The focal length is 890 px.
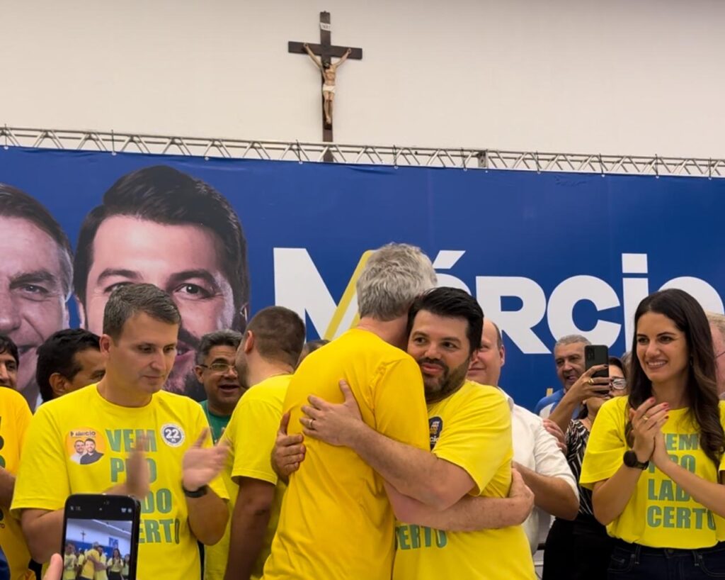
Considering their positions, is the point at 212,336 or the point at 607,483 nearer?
the point at 607,483

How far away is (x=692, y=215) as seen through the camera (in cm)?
643

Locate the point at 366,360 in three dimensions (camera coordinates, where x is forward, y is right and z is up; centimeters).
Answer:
(204, 1, -16)

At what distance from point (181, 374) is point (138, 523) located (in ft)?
13.0

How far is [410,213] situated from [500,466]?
3958mm

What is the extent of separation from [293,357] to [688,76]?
7.76m

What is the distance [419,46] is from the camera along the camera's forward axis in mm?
8680

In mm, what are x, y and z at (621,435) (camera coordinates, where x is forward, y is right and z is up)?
(2773, 811, -452)

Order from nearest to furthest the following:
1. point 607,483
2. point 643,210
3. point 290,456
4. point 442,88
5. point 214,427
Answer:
1. point 290,456
2. point 607,483
3. point 214,427
4. point 643,210
5. point 442,88

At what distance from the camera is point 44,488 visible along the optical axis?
224 cm

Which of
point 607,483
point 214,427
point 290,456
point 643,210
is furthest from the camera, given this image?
point 643,210

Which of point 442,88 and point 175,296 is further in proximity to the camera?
point 442,88

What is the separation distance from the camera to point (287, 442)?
214cm

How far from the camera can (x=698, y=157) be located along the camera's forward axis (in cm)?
948

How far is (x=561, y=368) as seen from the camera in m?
5.23

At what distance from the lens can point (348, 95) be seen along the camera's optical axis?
28.3ft

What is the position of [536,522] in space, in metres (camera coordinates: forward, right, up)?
(3.11, 0.61, -0.81)

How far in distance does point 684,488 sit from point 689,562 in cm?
23

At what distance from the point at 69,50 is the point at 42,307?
10.9ft

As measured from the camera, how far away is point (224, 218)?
570 centimetres

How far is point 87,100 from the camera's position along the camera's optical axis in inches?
309

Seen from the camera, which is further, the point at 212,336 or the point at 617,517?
the point at 212,336

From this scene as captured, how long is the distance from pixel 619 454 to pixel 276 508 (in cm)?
107
